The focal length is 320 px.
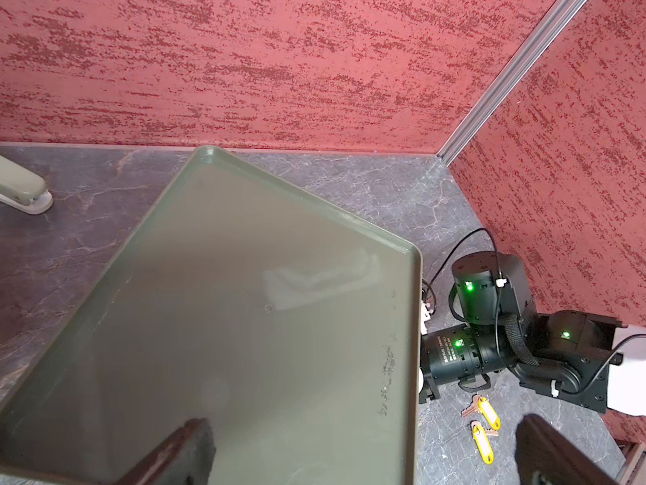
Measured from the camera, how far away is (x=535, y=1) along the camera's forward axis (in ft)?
1.819

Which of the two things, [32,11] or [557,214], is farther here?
[557,214]

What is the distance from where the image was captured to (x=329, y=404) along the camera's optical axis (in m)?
0.192

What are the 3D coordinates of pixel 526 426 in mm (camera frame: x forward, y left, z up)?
(82, -58, -49)

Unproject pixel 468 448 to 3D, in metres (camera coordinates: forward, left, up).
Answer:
(0.423, -0.210, -0.276)

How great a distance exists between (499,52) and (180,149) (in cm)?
63.5

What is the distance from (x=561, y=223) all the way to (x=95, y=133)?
2.758 feet

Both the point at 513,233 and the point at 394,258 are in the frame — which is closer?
the point at 394,258

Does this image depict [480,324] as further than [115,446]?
Yes

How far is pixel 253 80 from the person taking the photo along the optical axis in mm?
498

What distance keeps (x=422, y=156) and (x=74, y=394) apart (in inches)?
30.97

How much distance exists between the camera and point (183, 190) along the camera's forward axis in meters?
0.235

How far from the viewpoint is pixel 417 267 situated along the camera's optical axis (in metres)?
0.267

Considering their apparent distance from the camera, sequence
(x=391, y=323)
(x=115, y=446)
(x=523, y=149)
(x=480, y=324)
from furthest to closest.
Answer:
(x=523, y=149)
(x=480, y=324)
(x=391, y=323)
(x=115, y=446)

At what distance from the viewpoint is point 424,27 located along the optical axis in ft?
1.704

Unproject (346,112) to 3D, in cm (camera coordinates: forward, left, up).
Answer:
(61.2, -4.8, 23.1)

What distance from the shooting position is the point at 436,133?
0.777 meters

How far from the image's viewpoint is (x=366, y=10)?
0.464 m

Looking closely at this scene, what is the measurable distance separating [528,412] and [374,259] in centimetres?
46.1

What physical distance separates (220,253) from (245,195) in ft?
0.170

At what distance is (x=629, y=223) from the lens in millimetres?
525

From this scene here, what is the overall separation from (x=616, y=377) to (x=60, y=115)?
2.185 ft

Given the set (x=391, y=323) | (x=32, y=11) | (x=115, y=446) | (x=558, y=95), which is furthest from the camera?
(x=558, y=95)
